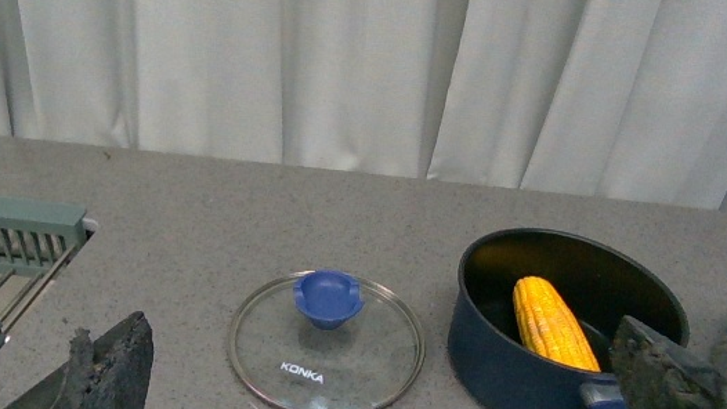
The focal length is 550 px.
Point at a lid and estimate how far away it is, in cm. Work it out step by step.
Location: (325, 344)
Edge pixels: (230, 345), (423, 345)
Size in the image = 423 - 230 = 193 px
Actual size: about 16.6 cm
Distance from the camera = focal length * actual size / size in the image = 550 * 16.6 / 193 = 47.3 cm
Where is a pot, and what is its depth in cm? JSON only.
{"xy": [550, 400], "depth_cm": 38.1}
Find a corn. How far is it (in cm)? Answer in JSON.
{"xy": [550, 328], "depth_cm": 42.7}
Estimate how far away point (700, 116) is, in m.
0.657
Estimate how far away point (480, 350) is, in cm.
40.9
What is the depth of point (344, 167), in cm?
75.5
